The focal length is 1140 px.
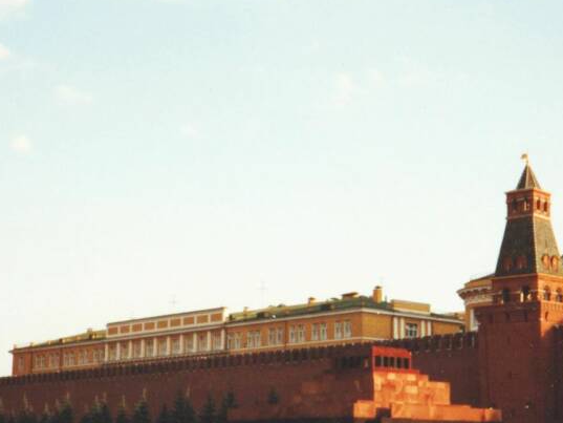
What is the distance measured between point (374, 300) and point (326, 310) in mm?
3411

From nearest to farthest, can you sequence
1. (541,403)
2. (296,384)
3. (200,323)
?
(541,403), (296,384), (200,323)

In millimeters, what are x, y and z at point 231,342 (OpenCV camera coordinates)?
(-3381, 8838, 76631)

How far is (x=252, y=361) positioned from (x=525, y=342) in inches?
695

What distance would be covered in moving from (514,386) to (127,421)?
83.1 feet

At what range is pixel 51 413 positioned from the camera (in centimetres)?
6857

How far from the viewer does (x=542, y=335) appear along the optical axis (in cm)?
4429

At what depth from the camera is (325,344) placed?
69.5 metres

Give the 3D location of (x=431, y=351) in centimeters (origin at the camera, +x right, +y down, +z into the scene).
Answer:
(662, 617, 4974)

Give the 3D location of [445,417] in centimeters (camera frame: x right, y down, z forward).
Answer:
(594, 748, 4080)

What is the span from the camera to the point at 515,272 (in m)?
45.5

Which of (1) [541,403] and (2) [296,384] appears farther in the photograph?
(2) [296,384]

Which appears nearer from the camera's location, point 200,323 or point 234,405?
point 234,405

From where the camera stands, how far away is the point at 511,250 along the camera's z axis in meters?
46.1

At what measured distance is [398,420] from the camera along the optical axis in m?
39.3

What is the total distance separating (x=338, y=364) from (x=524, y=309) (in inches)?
307

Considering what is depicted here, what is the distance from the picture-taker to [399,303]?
72.8 metres

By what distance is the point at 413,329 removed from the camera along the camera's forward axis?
2848 inches

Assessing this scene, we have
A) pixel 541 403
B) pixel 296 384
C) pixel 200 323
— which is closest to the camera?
pixel 541 403

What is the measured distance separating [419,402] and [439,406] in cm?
242

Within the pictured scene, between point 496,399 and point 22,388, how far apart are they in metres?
38.2

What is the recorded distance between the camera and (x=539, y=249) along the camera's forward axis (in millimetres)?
45452
